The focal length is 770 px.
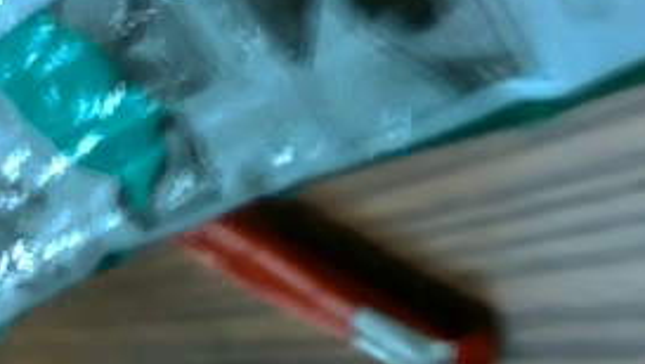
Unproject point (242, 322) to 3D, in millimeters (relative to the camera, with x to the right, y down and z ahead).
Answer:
(-27, 45, 252)

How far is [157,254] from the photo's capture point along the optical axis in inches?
10.11

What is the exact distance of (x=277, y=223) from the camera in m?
0.21

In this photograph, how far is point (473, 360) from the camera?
0.630ft

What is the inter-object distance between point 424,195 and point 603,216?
38mm

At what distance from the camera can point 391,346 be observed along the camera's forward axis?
0.19m

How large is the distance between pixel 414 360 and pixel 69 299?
0.612 ft

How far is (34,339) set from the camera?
379mm

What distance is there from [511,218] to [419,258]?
0.099 ft

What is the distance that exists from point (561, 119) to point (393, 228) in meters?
0.05

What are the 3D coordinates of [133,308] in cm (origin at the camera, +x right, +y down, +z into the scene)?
(-7.3, 4.8, 29.3)

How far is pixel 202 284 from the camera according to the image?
0.25 meters

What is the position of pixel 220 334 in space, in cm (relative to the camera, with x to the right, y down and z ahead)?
(-3.6, 5.2, 26.6)

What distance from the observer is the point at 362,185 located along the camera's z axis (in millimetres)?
182

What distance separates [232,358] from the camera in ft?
0.89

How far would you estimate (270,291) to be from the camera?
0.21 m
